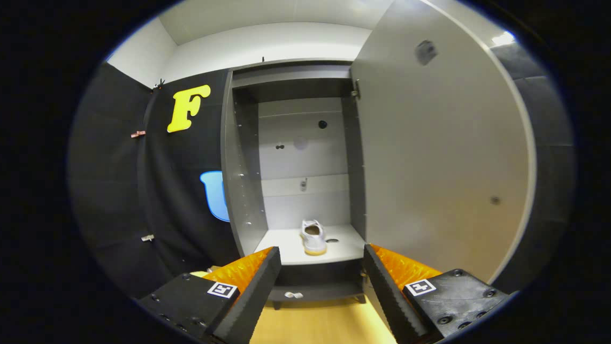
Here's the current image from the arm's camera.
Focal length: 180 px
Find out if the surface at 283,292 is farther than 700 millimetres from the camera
Nope.
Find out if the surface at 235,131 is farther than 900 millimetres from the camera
Nope.
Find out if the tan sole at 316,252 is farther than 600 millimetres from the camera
Nope.
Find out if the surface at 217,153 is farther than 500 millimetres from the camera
Yep.
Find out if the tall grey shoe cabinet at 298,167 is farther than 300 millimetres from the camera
Yep.
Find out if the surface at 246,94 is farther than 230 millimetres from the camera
Yep.
